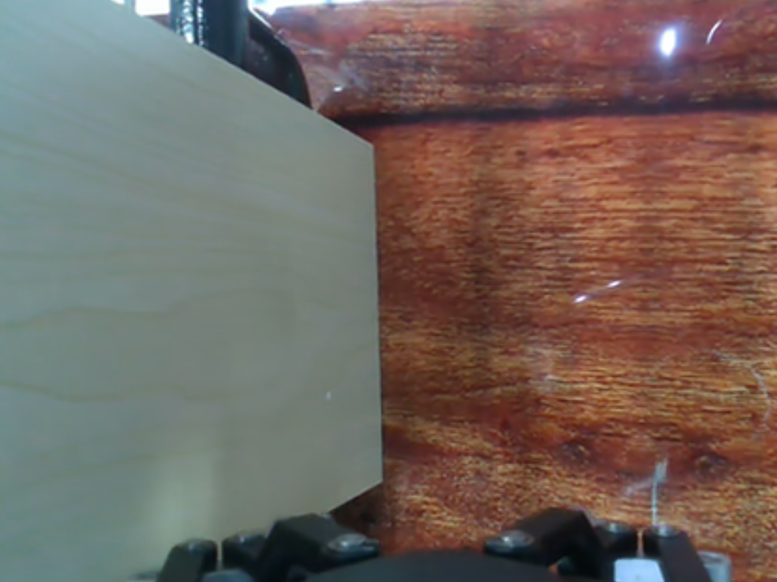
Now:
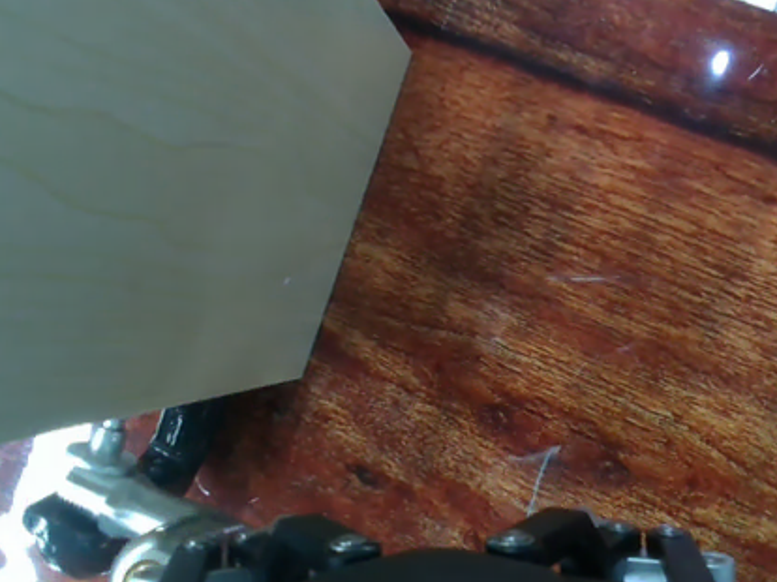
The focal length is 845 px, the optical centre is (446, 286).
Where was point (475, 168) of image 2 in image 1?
[469, 225]
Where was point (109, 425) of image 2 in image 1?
out of view
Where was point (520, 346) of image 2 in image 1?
[574, 375]
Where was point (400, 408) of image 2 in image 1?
[484, 476]
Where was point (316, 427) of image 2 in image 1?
[413, 524]
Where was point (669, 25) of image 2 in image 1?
[596, 28]
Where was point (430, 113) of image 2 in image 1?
[409, 192]
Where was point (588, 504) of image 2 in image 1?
[697, 506]
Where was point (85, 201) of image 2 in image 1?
[91, 390]
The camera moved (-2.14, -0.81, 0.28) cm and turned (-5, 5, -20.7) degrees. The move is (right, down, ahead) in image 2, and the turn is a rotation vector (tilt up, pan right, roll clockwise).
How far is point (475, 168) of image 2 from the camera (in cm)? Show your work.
In image 1: (469, 225)
Lens distortion: small
Without the rotation = (469, 225) rotated by (5, -5, 20.7) degrees = (430, 151)
Parallax in x = 430 - 475 = -45 px
Pixels from centre = 430 - 446 = -16 px
Depth = (focal length * move right - pixels from centre * move ahead) / parallax = (845 * (-2.14) - (-16) * 0.28) / (-45) = (-1808.3 - (-4.48)) / (-45) = -1803.82 / (-45) = 40.1 cm
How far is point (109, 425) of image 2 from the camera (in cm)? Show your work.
In image 1: out of view, so can't triangulate
Depth ≈ 28.4 cm
